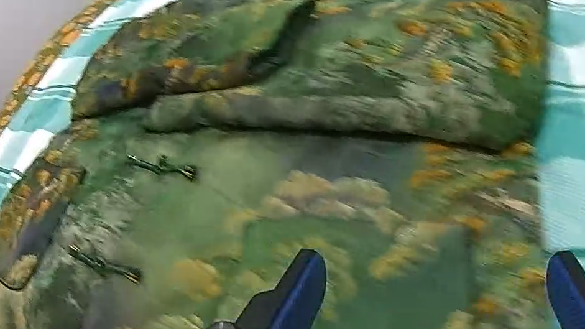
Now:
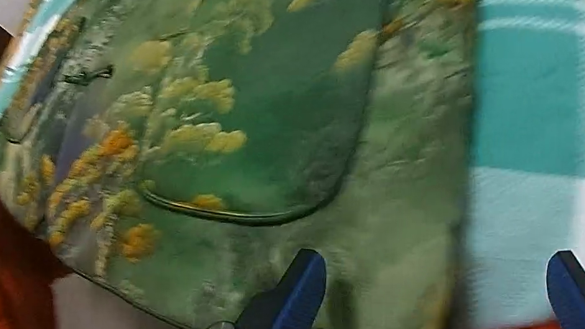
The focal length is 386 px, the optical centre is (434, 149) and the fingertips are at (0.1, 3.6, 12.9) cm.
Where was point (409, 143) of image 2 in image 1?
out of view
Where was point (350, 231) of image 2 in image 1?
out of view
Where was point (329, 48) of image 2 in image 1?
[423, 324]
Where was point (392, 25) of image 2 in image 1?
[485, 305]
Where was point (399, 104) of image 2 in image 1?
out of view
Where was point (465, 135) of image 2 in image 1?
out of view
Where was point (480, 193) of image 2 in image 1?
out of view
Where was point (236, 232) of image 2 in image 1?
out of view
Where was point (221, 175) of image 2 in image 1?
out of view
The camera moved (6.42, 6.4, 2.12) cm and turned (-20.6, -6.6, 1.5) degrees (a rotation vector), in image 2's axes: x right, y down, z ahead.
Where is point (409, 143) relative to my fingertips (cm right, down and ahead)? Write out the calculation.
Match in image 1: out of view, so can't triangulate
Depth by eye ≈ 13.7 cm
Right of the camera = (x - centre x) × depth / focal length = (409 - 434) × 13.7 / 386 = -0.9 cm
Down from the camera = (y - centre y) × depth / focal length = (143 - 149) × 13.7 / 386 = -0.2 cm
From the fingertips = (right, down, depth) - fingertips = (-0.9, -0.2, 13.7) - (0.1, 3.6, 12.9) = (-1.0, -3.8, 0.8) cm
Is that point where the fingertips would close? no
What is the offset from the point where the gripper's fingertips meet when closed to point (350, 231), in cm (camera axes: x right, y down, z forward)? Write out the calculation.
Match in image 1: out of view, so can't triangulate
Depth by eye ≈ 12.4 cm
Right of the camera = (x - centre x) × depth / focal length = (350 - 434) × 12.4 / 386 = -2.7 cm
Down from the camera = (y - centre y) × depth / focal length = (231 - 149) × 12.4 / 386 = 2.6 cm
From the fingertips = (right, down, depth) - fingertips = (-2.7, 2.6, 12.4) - (0.1, 3.6, 12.9) = (-2.8, -1.0, -0.5) cm
Is that point where the fingertips would close? maybe
